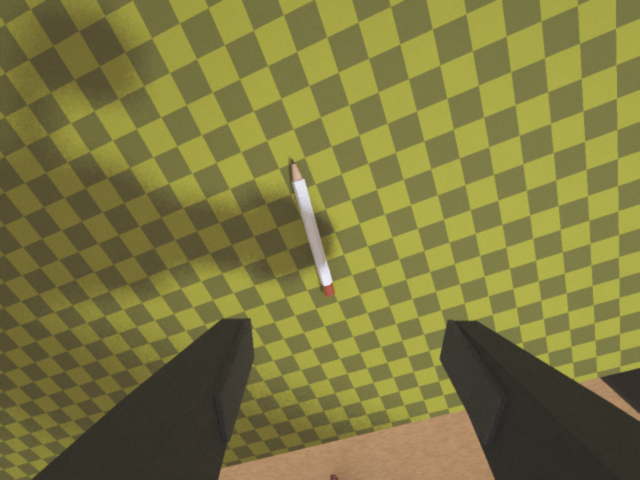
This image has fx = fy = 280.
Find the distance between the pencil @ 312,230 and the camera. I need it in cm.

17.5cm

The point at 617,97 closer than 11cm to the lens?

Nope

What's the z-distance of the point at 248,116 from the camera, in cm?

15.9cm

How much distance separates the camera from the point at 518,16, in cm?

13.9cm

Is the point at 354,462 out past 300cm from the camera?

Nope

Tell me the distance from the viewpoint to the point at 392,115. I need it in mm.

157mm

